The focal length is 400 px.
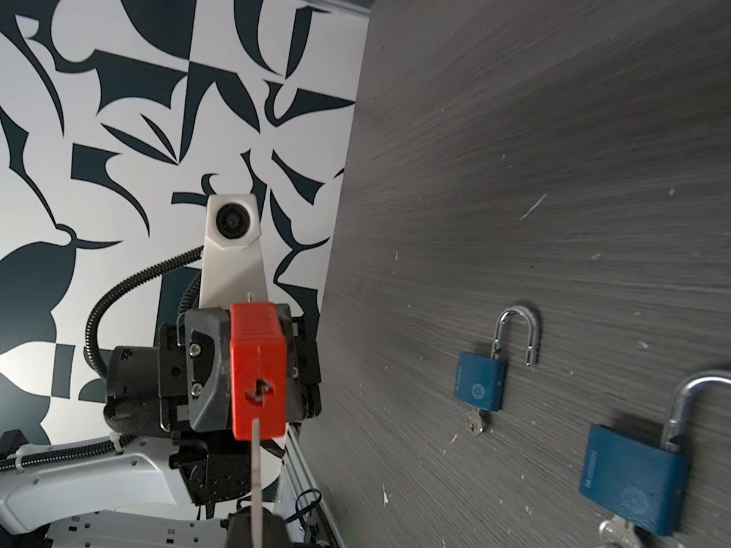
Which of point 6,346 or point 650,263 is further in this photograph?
point 6,346

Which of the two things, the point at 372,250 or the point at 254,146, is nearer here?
the point at 372,250

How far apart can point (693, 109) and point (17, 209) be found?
2.626 ft

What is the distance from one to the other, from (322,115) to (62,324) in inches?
23.45

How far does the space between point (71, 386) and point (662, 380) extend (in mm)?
782

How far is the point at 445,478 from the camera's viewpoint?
1.148ft

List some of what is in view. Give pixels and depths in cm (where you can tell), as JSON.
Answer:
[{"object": "key", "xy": [256, 471]}, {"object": "red padlock", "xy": [259, 372], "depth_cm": 13.7}]

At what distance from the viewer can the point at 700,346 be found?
0.729 ft

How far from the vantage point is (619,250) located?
0.26 meters

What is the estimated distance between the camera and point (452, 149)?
429mm

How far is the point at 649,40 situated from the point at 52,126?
2.440 feet

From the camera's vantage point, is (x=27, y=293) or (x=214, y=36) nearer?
(x=27, y=293)

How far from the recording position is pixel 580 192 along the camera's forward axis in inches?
11.55

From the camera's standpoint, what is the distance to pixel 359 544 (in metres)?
0.45

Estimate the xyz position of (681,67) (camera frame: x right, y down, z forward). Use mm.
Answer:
(148, -94, 257)

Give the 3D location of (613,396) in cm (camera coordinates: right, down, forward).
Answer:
(12.4, 6.2, 24.9)

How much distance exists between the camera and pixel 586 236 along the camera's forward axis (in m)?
0.28

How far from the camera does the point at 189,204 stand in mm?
685
